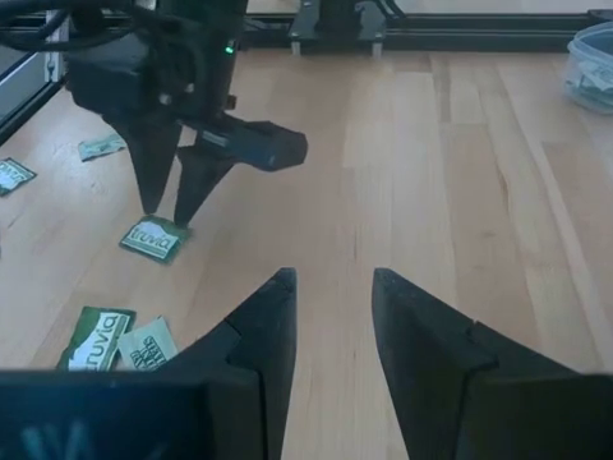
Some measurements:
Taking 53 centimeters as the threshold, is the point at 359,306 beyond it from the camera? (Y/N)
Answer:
N.
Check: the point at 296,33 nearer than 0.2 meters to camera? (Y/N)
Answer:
N.
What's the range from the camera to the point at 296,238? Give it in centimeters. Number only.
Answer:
33.9
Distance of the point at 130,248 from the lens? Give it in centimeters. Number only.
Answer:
33.8
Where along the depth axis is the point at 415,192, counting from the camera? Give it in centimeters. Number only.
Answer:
36.9
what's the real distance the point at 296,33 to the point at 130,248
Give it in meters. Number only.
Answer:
0.372
